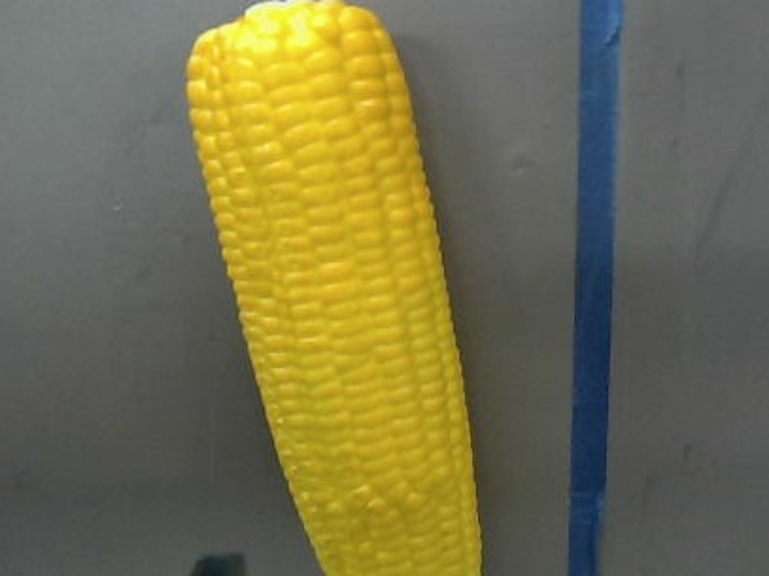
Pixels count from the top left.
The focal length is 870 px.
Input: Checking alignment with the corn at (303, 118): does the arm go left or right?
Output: left
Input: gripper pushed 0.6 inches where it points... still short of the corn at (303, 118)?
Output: yes
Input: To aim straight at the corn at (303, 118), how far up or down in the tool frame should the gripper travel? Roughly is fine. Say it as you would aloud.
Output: up by three inches
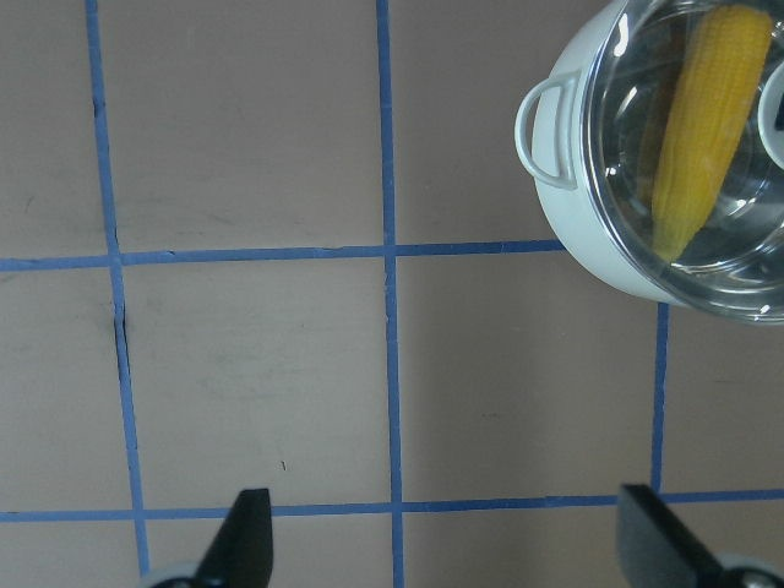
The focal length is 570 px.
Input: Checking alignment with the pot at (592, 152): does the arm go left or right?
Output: right
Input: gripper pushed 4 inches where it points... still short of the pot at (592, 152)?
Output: yes
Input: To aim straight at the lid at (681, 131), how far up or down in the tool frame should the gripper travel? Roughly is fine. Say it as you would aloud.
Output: up by six inches
